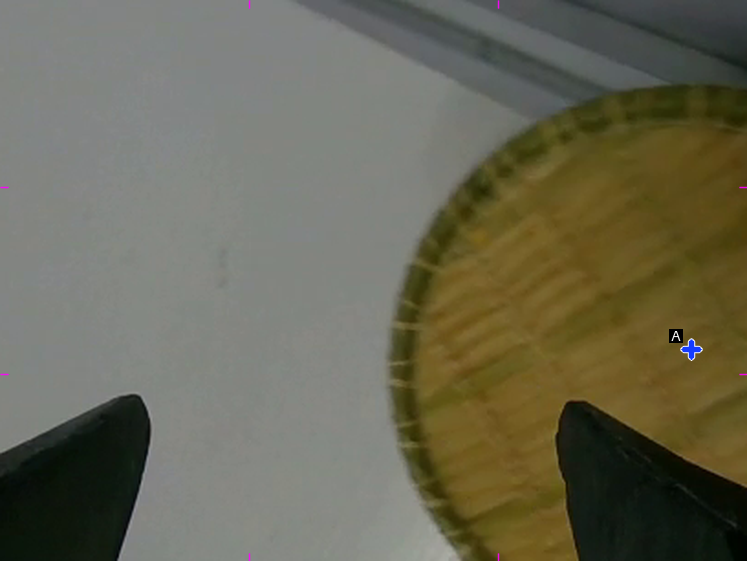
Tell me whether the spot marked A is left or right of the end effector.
right

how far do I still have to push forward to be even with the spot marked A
58mm

